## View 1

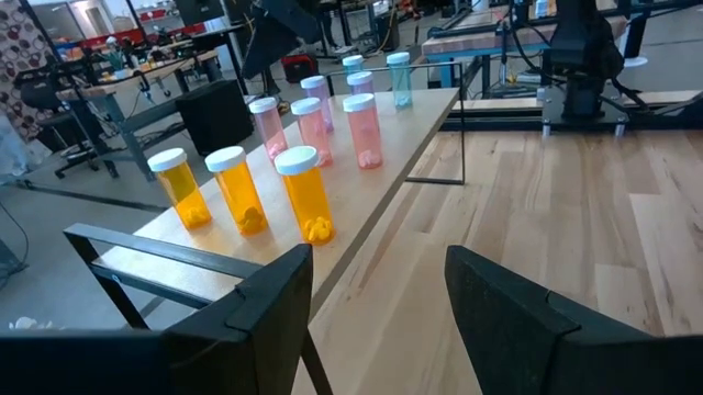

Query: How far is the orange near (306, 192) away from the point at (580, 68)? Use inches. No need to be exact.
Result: 23 inches
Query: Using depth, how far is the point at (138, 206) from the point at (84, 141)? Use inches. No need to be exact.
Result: 59 inches
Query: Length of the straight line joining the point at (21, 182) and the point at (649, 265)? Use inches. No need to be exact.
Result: 187 inches
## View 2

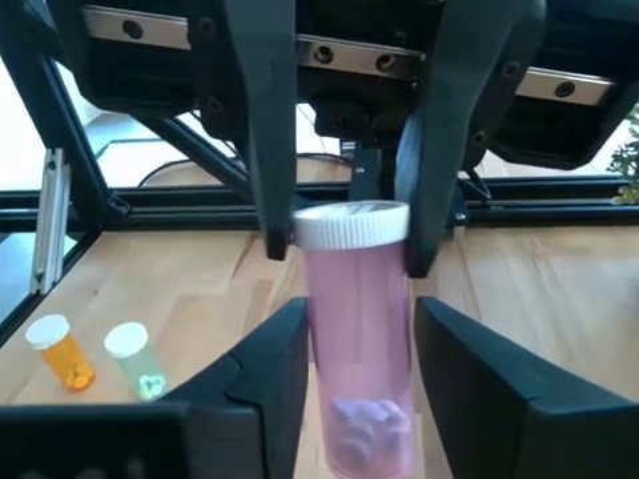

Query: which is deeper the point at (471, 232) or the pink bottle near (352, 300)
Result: the point at (471, 232)
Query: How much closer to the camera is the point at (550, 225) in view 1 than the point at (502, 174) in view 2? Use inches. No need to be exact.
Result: 3 inches
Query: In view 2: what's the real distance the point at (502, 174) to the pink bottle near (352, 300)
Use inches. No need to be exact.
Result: 19 inches
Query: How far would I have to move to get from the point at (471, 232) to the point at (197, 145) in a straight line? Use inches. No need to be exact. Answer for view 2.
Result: 12 inches
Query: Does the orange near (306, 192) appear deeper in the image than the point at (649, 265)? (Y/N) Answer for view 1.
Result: N
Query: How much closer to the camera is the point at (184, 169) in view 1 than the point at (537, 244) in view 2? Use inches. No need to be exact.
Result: 6 inches
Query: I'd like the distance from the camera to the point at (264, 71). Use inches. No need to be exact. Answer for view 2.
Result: 4 inches
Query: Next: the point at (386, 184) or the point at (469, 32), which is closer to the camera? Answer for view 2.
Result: the point at (469, 32)
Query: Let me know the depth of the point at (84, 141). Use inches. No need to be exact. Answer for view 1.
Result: 136 inches
